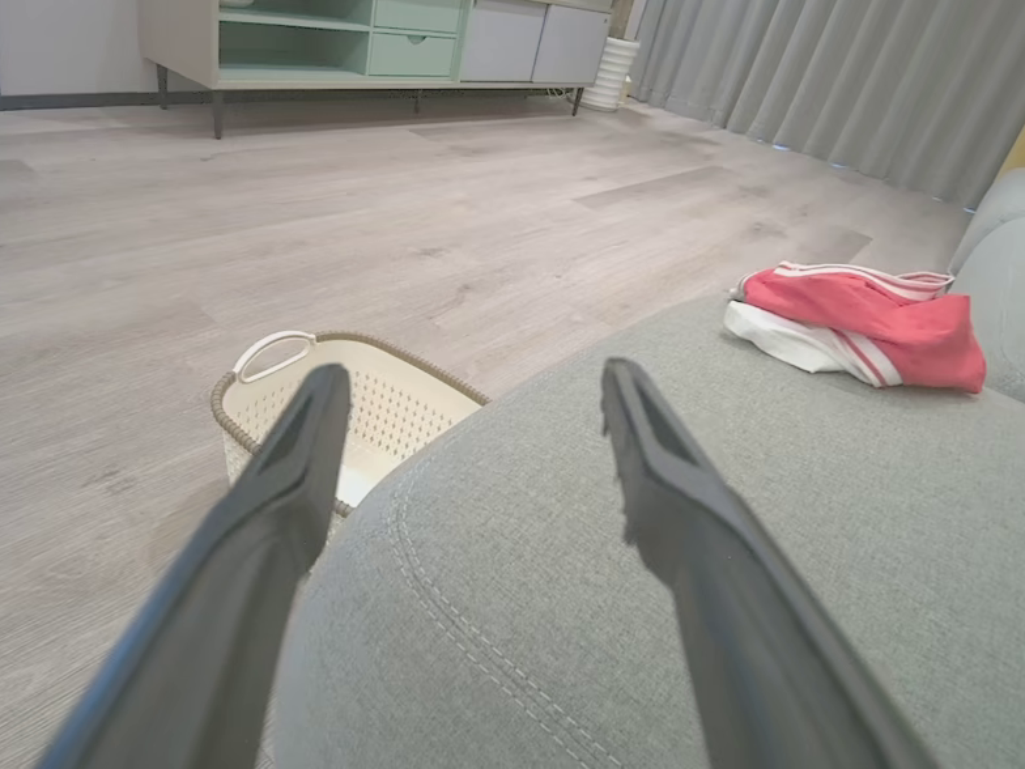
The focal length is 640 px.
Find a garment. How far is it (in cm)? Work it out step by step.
Position in the image: (853, 319)
Opposite edges: (726, 313), (973, 335)
Apparent size = √((973 − 726)² + (335 − 313)²) = 248 px
Physical size ≈ 16.8 cm
Depth = focal length × physical size ÷ apparent size = 640 × 16.8 ÷ 248 = 43.4 cm
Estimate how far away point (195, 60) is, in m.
1.748
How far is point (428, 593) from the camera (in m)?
0.278
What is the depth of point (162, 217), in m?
1.312
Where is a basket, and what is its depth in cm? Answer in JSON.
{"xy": [411, 400], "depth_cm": 76.9}
